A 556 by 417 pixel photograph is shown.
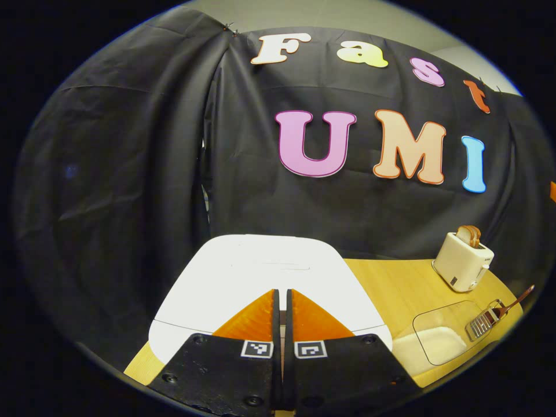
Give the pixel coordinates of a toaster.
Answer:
(461,264)

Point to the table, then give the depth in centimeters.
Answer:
(395,284), 39.6 centimeters

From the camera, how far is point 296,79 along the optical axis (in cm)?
56.0

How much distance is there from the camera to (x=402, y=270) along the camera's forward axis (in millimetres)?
456

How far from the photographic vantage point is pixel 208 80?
0.560 meters

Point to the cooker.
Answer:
[267,278]

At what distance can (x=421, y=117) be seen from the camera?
44.3cm

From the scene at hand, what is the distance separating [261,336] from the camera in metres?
0.077

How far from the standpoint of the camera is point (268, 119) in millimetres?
639

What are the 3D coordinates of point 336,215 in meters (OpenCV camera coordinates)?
(0.212, 0.030, 0.642)

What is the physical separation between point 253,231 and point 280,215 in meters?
0.137

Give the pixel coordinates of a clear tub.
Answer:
[444,339]

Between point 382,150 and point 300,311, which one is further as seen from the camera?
point 382,150

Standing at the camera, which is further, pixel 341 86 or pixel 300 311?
pixel 341 86

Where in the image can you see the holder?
(483,324)

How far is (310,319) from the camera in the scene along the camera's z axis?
0.096 metres

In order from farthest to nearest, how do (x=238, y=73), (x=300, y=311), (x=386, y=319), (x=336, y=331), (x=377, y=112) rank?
(x=238, y=73) → (x=377, y=112) → (x=386, y=319) → (x=300, y=311) → (x=336, y=331)

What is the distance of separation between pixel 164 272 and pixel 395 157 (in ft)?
3.173

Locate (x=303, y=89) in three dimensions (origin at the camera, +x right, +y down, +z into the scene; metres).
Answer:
(0.094, -0.516, 0.565)

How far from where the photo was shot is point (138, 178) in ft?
1.408

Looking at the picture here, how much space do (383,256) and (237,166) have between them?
0.701m

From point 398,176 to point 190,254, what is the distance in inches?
34.06

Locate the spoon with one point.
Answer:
[522, 298]
